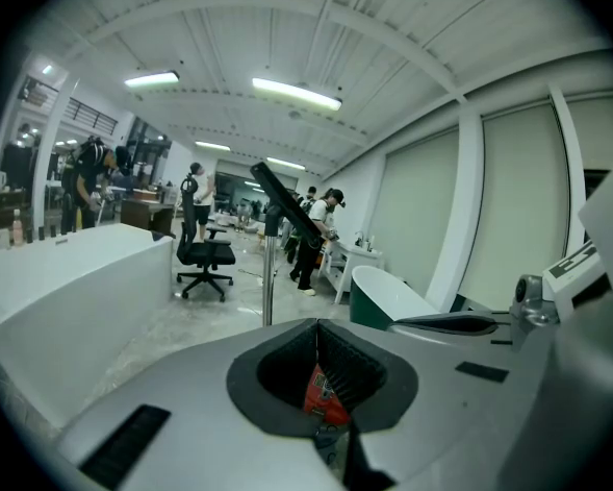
Could you estimate how far the wand at (269, 290) is from the camera?
(A) 1.61 metres
(B) 0.85 metres
(C) 0.45 metres
Answer: (C) 0.45 metres
Camera distance of the surface at (358, 205)?
(A) 3.00 metres
(B) 1.43 metres
Answer: (A) 3.00 metres
Please compare the surface at (266, 133) and the surface at (379, 143) and say which is nearer to the camera.
(A) the surface at (379, 143)
(B) the surface at (266, 133)
Answer: (A) the surface at (379, 143)
Distance of the surface at (309, 168) from the lens?
(A) 4.96 metres
(B) 1.28 metres
(C) 2.52 metres
Answer: (A) 4.96 metres
